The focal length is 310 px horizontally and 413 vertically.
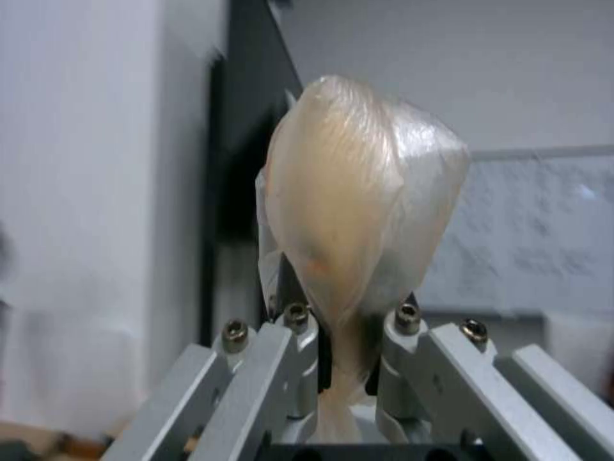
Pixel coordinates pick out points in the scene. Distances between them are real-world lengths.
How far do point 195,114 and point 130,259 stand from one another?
337 millimetres

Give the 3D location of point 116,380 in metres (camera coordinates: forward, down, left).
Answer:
(0.770, 0.281, 0.478)

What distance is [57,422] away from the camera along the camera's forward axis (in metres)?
0.864

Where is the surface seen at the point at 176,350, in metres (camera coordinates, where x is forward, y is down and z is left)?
(0.830, 0.242, 0.351)

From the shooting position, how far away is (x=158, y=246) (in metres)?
0.772

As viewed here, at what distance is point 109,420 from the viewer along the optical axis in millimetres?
780

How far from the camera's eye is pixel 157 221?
767 mm

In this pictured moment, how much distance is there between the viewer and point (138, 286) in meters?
0.787

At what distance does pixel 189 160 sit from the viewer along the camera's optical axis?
849 millimetres

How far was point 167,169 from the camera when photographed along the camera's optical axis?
2.561ft

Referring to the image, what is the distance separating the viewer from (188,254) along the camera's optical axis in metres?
0.854
